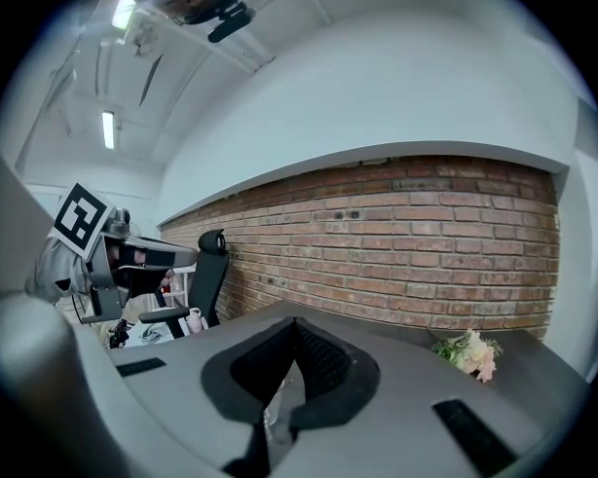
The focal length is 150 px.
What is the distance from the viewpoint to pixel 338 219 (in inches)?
25.07

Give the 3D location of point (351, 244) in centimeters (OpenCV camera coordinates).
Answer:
(22.0, 2.4, 59.9)

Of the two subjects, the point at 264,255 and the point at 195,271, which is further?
the point at 195,271

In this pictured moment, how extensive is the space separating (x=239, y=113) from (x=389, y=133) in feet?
3.893

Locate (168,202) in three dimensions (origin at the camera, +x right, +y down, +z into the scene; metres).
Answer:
(-2.256, -0.641, 2.021)

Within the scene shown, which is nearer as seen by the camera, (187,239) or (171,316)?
(171,316)

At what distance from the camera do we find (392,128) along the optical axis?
15.74 inches

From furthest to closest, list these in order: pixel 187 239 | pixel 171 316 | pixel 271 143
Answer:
pixel 187 239 > pixel 271 143 > pixel 171 316

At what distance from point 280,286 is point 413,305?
2.064ft

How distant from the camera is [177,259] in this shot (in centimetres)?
16.3

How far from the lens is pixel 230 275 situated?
3.411 ft

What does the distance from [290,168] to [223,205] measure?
30.70 inches

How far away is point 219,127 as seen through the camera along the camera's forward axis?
1127mm

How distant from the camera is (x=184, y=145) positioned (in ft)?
6.127

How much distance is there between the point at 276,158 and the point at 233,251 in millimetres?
715

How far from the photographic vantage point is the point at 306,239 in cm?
71.7

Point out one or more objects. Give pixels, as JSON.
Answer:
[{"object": "glass cup", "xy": [274, 413]}]

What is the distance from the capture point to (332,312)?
61.2 centimetres
